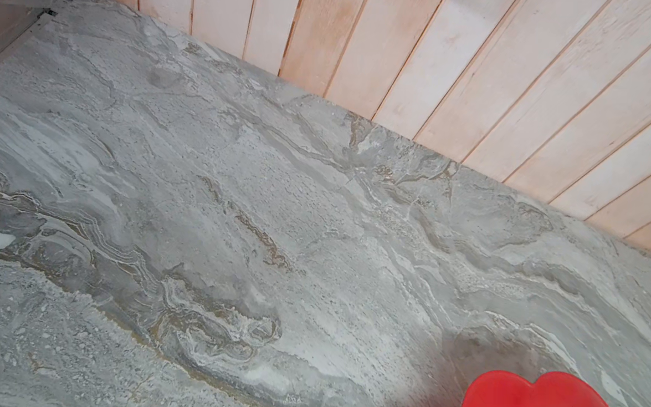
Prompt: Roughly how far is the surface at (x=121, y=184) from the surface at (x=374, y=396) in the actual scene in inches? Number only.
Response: 10.9

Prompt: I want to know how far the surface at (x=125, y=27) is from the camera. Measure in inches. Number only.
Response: 16.7

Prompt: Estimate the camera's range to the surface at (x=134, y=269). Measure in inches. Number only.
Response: 11.3

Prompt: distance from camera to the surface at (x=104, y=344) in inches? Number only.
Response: 9.9

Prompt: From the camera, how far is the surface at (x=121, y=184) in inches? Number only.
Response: 12.6

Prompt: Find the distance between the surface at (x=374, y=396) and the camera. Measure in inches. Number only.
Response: 11.9

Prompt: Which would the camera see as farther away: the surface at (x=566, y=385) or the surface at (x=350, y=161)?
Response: surface at (x=350, y=161)

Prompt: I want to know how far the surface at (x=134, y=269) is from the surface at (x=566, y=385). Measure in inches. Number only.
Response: 14.6

